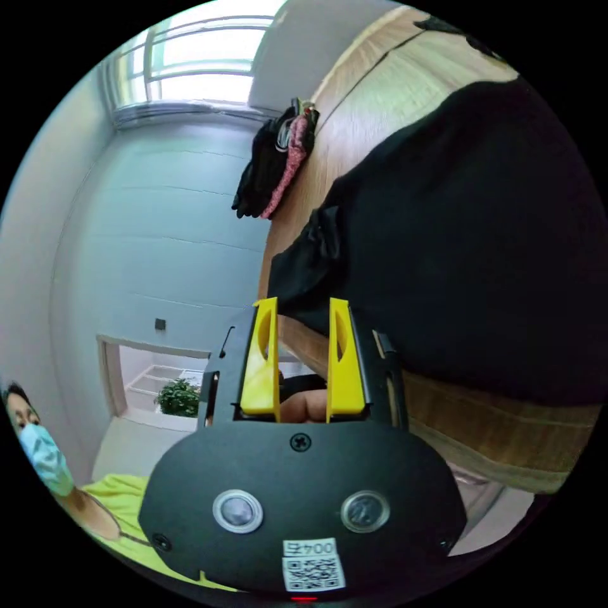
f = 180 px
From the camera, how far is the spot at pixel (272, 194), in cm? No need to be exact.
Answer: Approximately 72 centimeters
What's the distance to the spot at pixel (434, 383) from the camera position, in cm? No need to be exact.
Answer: Approximately 11 centimeters
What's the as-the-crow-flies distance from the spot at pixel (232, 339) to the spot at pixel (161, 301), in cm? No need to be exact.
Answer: Approximately 162 centimeters
